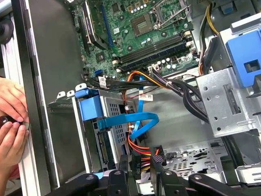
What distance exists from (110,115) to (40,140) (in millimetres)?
98

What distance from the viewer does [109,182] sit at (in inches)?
3.91

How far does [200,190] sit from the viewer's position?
0.337 ft

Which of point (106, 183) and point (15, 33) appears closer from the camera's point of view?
point (106, 183)

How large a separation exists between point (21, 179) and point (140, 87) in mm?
440

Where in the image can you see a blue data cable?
(138, 118)

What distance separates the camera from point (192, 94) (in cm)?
23.3

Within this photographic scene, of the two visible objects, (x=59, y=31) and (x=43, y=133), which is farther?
(x=59, y=31)

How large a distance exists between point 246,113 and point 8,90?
537 mm

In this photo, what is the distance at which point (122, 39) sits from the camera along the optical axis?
35.9 cm

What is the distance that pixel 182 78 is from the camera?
0.314 m

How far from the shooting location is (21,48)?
235mm

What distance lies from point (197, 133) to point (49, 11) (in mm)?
370

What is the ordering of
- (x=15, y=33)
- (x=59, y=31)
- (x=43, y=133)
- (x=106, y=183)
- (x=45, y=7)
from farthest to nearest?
1. (x=15, y=33)
2. (x=59, y=31)
3. (x=45, y=7)
4. (x=43, y=133)
5. (x=106, y=183)

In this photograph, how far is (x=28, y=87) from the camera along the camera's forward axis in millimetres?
225

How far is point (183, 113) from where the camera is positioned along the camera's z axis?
321 mm

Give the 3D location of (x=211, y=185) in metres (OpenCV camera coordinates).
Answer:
(0.050, 0.054, 0.099)

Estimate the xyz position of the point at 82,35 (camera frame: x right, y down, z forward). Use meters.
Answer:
(-0.114, -0.148, 0.386)
